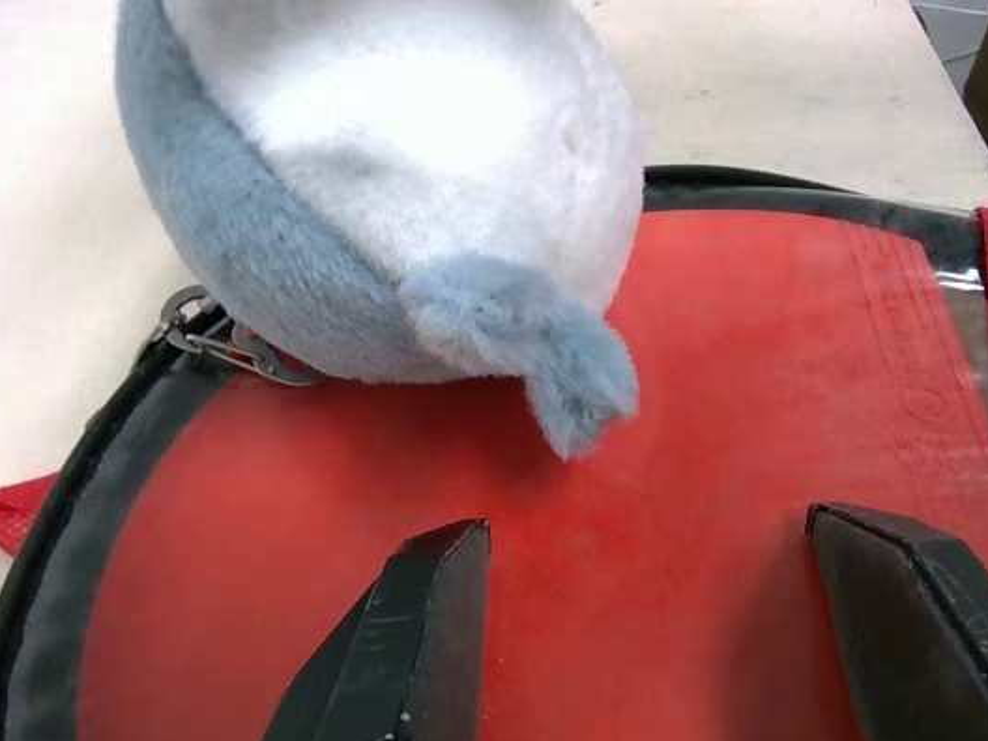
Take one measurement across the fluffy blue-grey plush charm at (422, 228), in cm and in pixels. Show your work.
Actual size ≈ 6.3 cm
Edges: (167, 228), (635, 228)
Size in the image = 635 − 167 = 468 px
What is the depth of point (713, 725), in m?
0.096
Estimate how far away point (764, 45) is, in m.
0.206
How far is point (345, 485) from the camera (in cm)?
11.9
